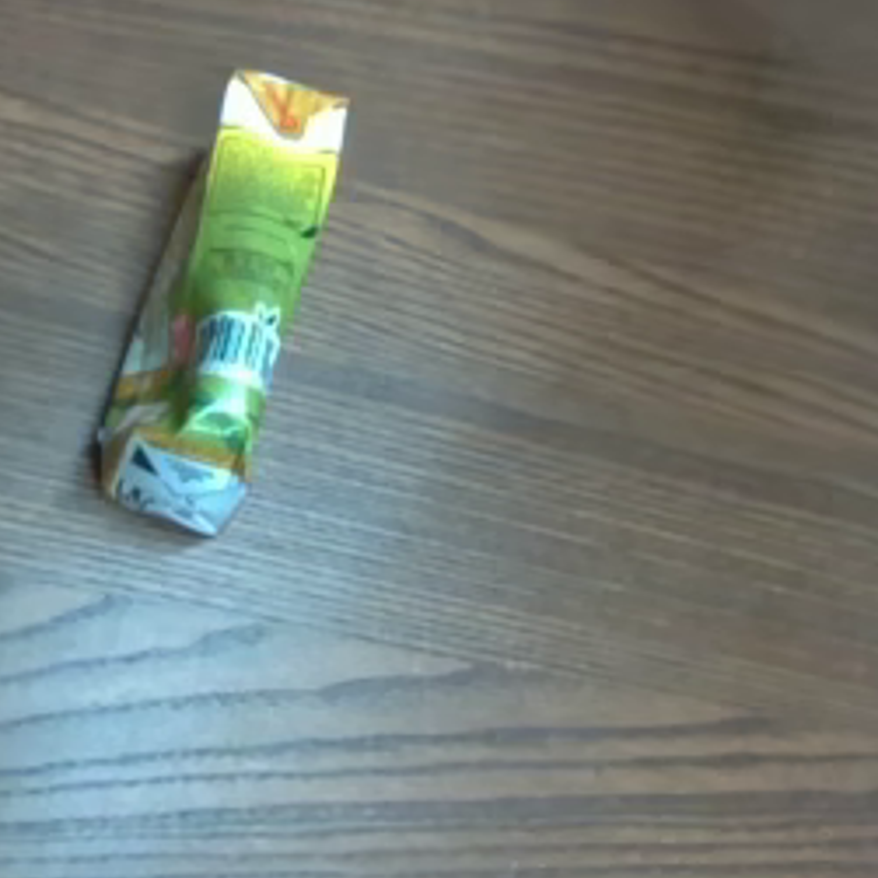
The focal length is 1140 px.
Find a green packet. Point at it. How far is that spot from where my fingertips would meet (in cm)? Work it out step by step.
Where the fingertips would meet: pixel (265, 845), depth ≈ 9.5 cm
Green packet: pixel (183, 421), depth ≈ 30.8 cm
Ahead = object depth - fingertip depth = 30.8 - 9.5 = 21.3 cm
Right of the fingertips ≈ -2.4 cm
Down from the fingertips ≈ -4.0 cm
Total distance = √(ahead² + right² + down²) = √(21.3² + (-2.4)² + (-4.0)²) = 21.8 cm
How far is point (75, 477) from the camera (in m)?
0.347
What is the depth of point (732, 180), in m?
0.456
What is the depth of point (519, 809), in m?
0.356
